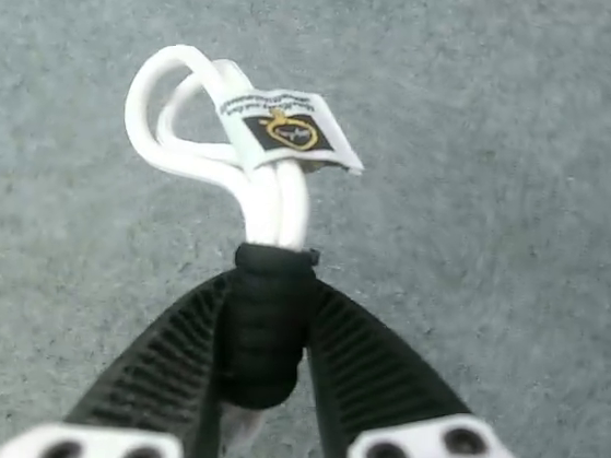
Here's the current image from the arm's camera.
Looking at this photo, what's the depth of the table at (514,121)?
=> 33.1 centimetres.
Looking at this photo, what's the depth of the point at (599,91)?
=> 33.4 centimetres.
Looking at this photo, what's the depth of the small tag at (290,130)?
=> 12.5 centimetres.
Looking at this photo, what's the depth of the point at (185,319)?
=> 11.0 centimetres.
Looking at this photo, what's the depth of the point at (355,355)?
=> 10.3 centimetres.
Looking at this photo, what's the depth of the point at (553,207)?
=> 32.0 centimetres.
